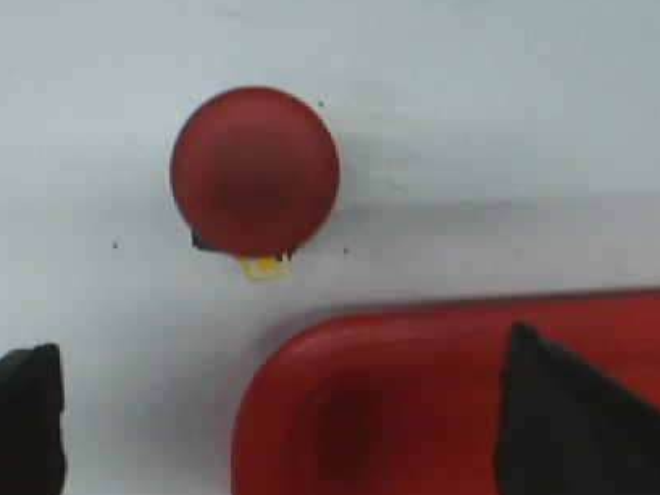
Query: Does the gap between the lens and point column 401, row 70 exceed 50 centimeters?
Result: no
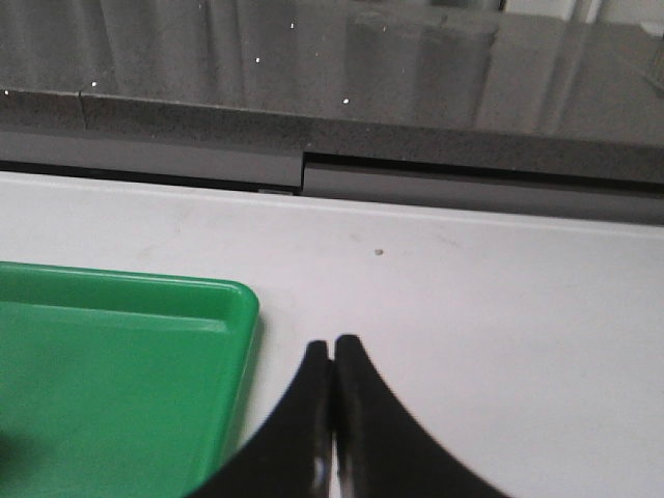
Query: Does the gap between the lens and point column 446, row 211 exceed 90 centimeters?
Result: no
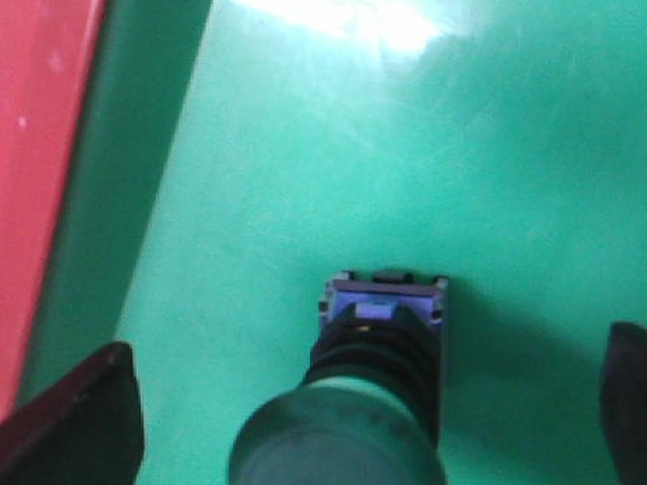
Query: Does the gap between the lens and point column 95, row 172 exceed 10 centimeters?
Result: yes
